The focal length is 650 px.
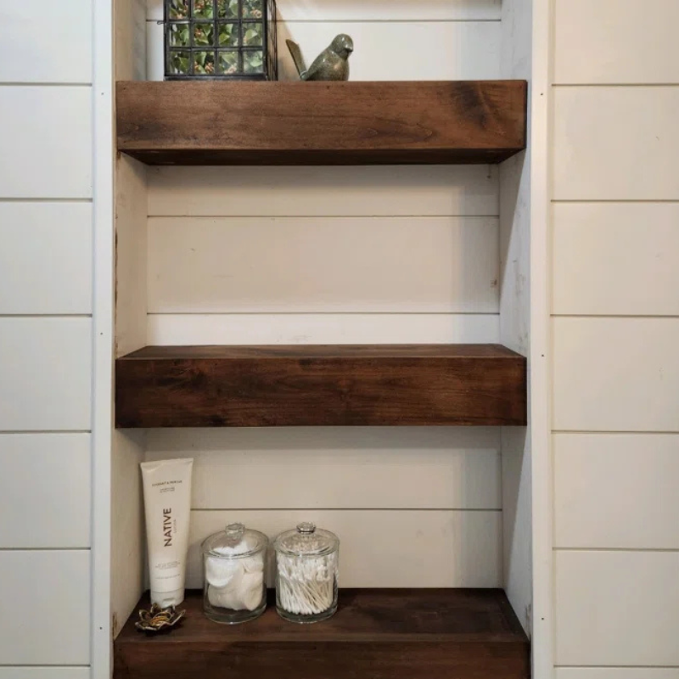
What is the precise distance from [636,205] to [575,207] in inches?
3.2

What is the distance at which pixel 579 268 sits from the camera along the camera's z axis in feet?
2.81

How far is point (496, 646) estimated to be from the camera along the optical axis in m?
0.86

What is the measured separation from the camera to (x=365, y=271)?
1030 millimetres

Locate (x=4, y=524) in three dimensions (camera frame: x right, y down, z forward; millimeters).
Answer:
(-445, 246, 860)

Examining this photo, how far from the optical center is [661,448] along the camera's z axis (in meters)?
0.86

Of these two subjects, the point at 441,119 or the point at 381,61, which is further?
the point at 381,61

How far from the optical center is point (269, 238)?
1.03 m

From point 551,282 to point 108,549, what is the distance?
68cm

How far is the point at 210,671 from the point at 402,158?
76 centimetres

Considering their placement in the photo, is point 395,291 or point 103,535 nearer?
point 103,535

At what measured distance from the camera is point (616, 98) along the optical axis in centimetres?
85

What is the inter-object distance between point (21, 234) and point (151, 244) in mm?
212

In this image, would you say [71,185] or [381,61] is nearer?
[71,185]

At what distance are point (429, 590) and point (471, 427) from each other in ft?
0.87

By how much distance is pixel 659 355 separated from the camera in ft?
2.82

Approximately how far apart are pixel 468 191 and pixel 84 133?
0.57 meters

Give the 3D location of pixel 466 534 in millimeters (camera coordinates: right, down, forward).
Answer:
(202, 310, 1029)

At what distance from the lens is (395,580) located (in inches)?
40.6

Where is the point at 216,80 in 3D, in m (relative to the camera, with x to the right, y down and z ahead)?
(-0.17, -0.37, 0.91)

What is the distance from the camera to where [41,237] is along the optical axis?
86cm
